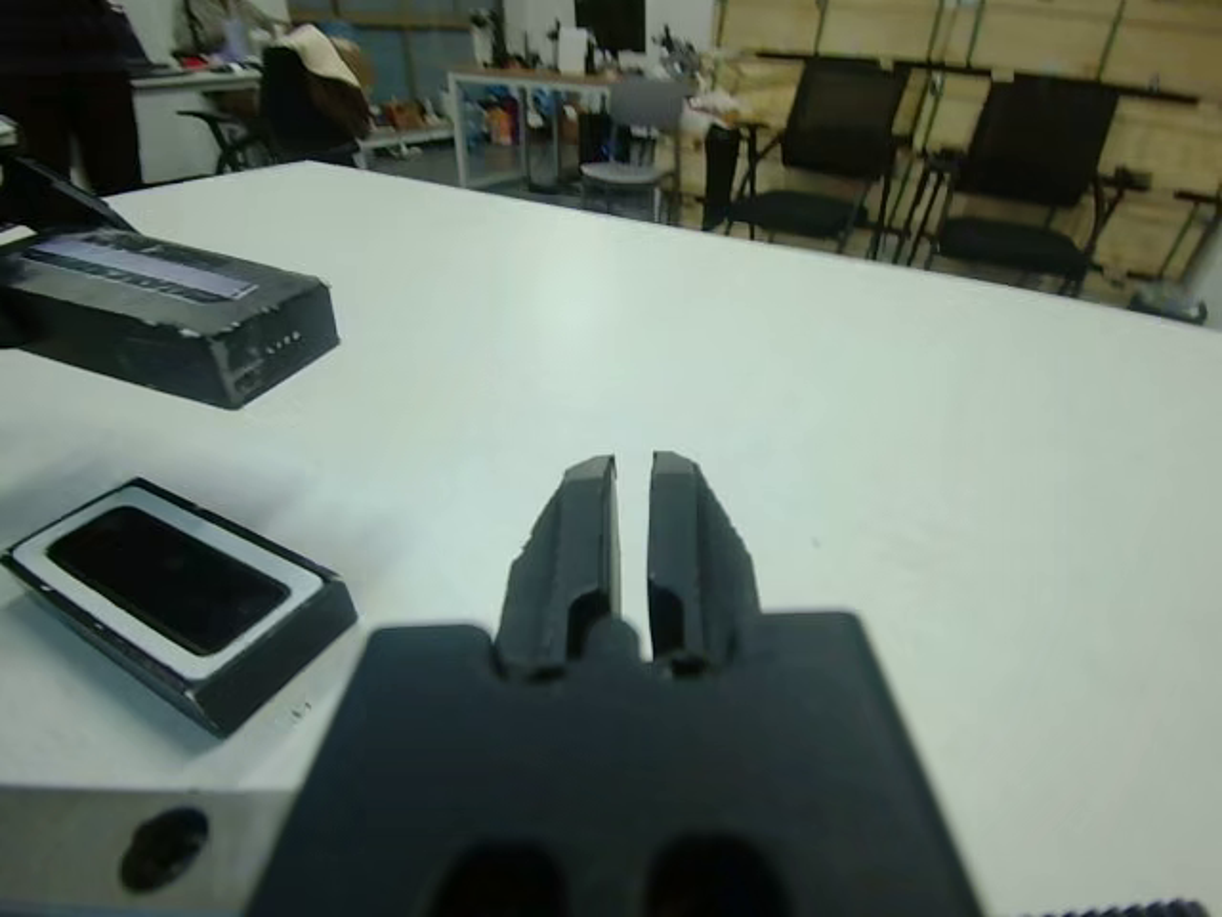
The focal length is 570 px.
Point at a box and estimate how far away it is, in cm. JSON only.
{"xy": [289, 631], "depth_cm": 16.6}
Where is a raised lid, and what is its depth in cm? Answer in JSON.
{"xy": [163, 316], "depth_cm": 16.2}
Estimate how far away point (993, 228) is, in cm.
219.1
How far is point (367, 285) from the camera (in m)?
0.44
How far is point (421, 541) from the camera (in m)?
0.22
